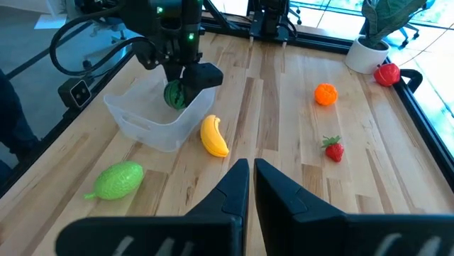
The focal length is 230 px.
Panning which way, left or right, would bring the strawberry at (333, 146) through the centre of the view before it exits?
right
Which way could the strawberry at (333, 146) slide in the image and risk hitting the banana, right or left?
left
